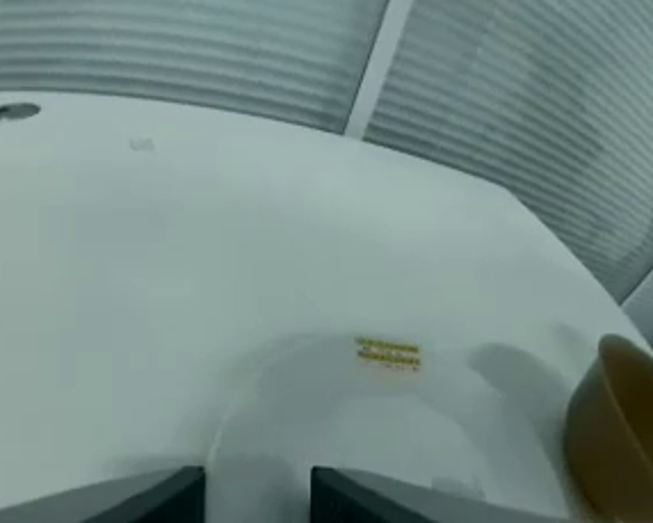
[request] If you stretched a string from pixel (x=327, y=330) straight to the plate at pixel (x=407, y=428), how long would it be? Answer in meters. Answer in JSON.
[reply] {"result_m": 0.063}
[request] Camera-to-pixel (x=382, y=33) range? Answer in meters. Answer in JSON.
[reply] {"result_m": 0.449}
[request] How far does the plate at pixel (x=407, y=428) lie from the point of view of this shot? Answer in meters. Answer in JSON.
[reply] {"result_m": 0.132}
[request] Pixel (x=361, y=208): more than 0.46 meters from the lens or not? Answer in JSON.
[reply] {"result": false}
